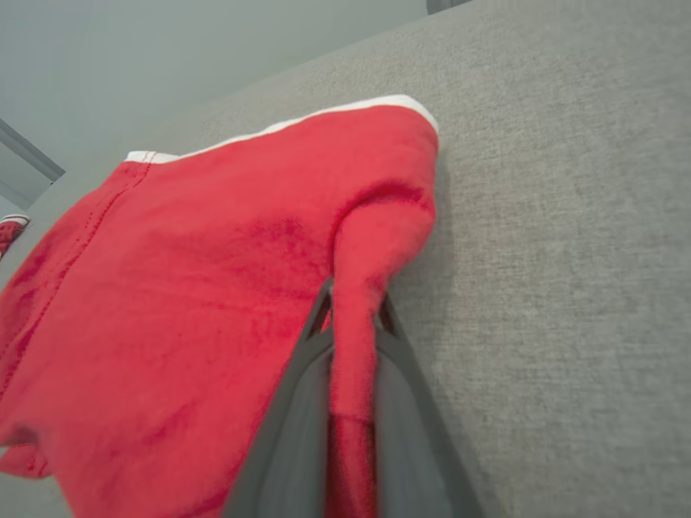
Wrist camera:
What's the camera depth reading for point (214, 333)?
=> 0.109 m from the camera.
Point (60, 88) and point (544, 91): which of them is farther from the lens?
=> Point (60, 88) is further.
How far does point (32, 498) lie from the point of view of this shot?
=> 0.154 m or so.
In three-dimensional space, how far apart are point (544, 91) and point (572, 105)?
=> I get 0.017 m.
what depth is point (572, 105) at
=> 0.146 m from the camera.
